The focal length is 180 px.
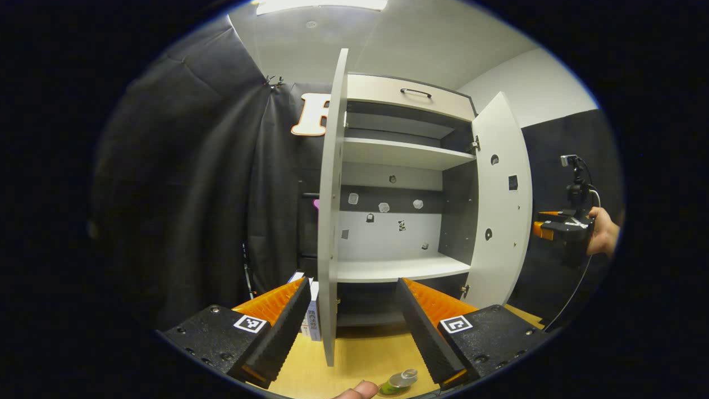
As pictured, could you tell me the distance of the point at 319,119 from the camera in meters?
0.795

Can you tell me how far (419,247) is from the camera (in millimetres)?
723

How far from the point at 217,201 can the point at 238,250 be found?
0.875ft

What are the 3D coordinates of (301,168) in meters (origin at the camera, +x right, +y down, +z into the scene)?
(-0.252, -0.168, 0.811)

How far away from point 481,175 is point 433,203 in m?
0.298

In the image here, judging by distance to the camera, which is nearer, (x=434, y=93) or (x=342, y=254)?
(x=434, y=93)

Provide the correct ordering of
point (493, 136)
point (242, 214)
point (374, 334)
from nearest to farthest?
1. point (493, 136)
2. point (374, 334)
3. point (242, 214)

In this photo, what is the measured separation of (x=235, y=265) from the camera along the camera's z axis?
0.594 m

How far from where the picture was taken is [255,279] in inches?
28.05

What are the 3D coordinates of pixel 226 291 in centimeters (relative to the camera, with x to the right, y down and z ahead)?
(-52.2, 42.2, 49.7)

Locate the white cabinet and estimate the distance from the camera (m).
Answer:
(398, 221), 0.721 m

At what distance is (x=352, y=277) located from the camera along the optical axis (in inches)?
18.20

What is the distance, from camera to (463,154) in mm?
523

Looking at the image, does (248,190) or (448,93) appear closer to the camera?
(448,93)

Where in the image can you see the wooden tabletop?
(356, 356)

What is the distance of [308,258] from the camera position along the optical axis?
0.801 meters

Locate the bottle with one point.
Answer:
(399, 382)

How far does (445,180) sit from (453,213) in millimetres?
180

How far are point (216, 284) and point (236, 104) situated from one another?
81.6 cm

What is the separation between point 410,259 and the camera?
0.634 metres
